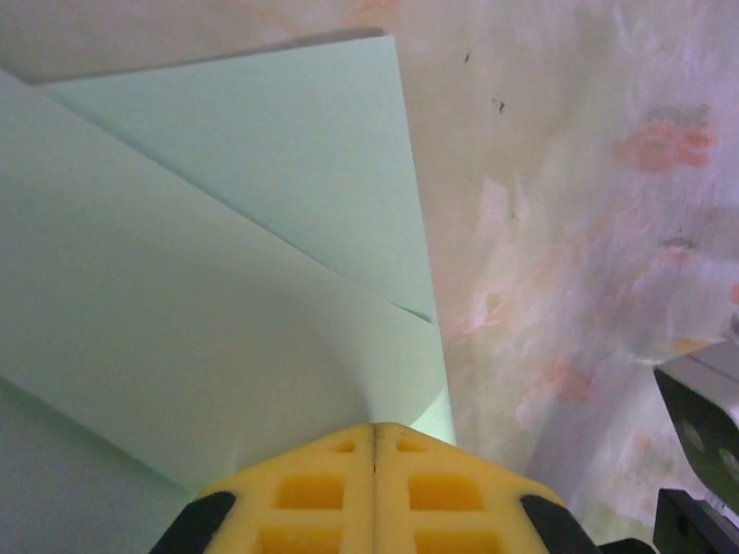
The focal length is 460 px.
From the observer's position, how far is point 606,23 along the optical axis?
0.461 feet

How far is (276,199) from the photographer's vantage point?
72 millimetres

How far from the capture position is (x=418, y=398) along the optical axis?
0.10 metres

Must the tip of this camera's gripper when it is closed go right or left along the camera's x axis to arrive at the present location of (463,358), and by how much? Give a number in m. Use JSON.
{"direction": "right", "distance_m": 0.023}

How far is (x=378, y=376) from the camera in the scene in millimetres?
94

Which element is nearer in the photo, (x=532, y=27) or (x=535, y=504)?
(x=535, y=504)

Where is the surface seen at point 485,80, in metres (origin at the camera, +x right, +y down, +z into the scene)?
(0.027, -0.045, 0.103)

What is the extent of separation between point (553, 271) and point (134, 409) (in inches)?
4.80

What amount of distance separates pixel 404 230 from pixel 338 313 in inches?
0.88

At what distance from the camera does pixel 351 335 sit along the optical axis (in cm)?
8.7

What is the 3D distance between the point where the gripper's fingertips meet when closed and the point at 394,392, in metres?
0.007

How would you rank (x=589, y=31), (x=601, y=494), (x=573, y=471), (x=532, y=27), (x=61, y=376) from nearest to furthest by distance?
(x=61, y=376) < (x=532, y=27) < (x=589, y=31) < (x=573, y=471) < (x=601, y=494)

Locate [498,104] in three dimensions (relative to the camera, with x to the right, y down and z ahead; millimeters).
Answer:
(31, -41, 108)

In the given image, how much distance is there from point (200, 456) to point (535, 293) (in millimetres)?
103

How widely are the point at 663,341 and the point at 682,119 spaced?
0.12m

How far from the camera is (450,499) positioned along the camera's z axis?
0.07m

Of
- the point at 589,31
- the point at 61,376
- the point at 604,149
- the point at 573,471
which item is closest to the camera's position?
the point at 61,376

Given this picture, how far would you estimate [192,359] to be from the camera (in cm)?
6.7

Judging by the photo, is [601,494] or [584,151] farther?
[601,494]

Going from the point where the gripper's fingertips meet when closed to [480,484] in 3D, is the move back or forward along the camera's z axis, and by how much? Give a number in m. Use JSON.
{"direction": "back", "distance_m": 0.028}

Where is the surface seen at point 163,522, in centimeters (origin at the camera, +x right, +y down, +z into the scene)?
(-3.1, 3.7, 6.7)

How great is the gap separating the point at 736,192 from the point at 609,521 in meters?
0.25

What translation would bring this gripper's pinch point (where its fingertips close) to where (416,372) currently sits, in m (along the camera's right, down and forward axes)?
(0.009, -0.008, 0.007)

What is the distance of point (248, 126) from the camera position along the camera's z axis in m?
0.07

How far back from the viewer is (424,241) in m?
0.10

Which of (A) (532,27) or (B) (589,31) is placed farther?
(B) (589,31)

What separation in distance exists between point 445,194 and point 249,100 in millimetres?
48
